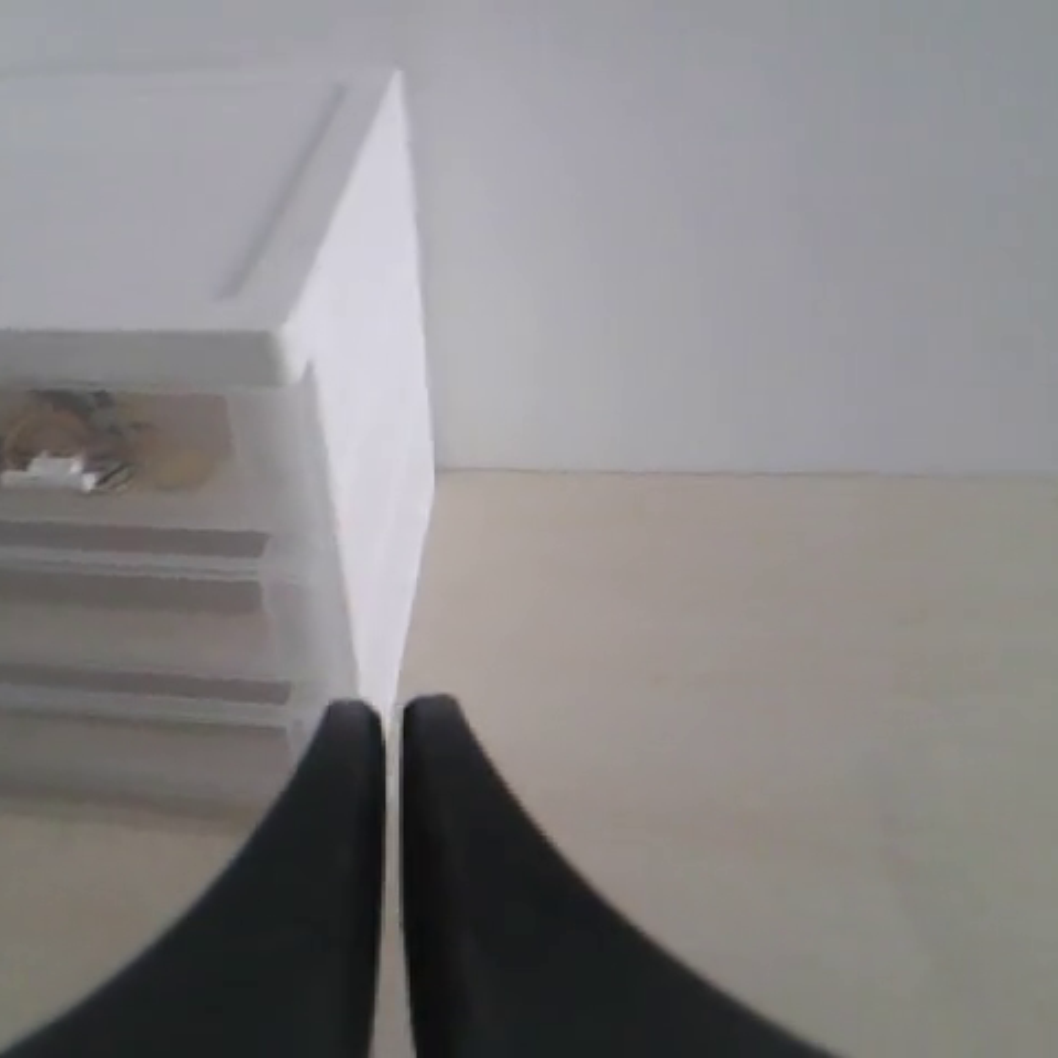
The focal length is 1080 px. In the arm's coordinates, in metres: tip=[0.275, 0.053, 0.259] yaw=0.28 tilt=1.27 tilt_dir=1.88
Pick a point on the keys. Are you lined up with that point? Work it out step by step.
Keys: pixel (111, 474)
Where the gripper would land if lowered straight down: below the image
Gap right in the image ≈ -0.105 m
Gap up in the image ≈ 0.225 m
Image right, in the arm's axes = (cos(yaw), sin(yaw)) = (cos(0.28), sin(0.28)) = (0.961, 0.276)
Image up, in the arm's axes = (-sin(yaw), cos(yaw)) = (-0.276, 0.961)
Move = gap right * image right + gap up * image up = -0.105 * (0.961, 0.276) + 0.225 * (-0.276, 0.961) = (-0.163, 0.187) m
Goal = tip + move = (0.275, 0.053) + (-0.163, 0.187) = (0.112, 0.240) m
Distance to move = sqrt((-0.163)^2 + 0.187^2) = 0.248 m
Lined up (within 0.02 m)? 0.248 >= 0.02, so no
